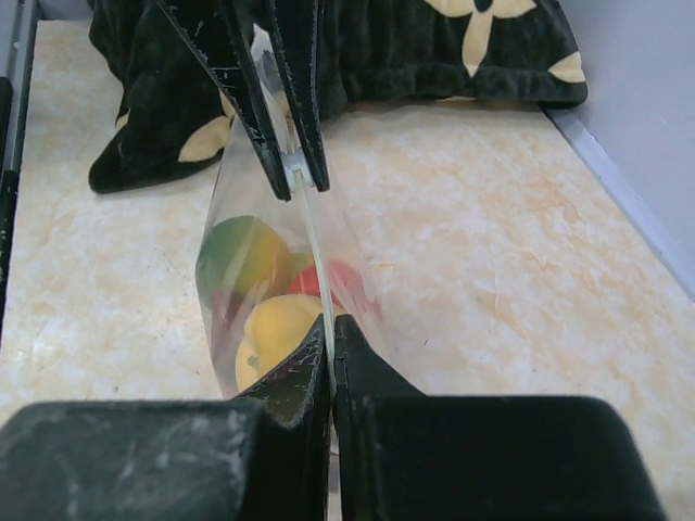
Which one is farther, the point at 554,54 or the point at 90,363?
the point at 554,54

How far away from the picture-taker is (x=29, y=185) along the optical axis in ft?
1.44

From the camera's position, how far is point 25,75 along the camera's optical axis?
52.8 cm

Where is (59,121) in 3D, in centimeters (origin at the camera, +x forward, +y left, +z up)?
(49.4, 33.9, 16.8)

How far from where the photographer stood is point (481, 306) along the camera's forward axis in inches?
17.49

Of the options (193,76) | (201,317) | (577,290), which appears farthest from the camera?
(577,290)

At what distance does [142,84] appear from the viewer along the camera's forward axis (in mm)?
417

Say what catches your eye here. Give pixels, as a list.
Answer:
- bag [234,315]
- food [277,326]
- zipper [310,233]

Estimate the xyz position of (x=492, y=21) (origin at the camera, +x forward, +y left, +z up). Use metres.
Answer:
(0.536, -0.185, 0.309)

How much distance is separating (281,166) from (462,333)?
1.053 feet

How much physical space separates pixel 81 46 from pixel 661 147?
78.0cm

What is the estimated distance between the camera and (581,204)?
1.821ft

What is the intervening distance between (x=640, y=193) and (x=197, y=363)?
597 millimetres

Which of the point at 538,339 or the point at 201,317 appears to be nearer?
the point at 201,317

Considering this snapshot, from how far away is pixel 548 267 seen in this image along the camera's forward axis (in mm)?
488

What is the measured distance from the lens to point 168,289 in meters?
0.40

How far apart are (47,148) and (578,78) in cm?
69.0

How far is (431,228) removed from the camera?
492 millimetres
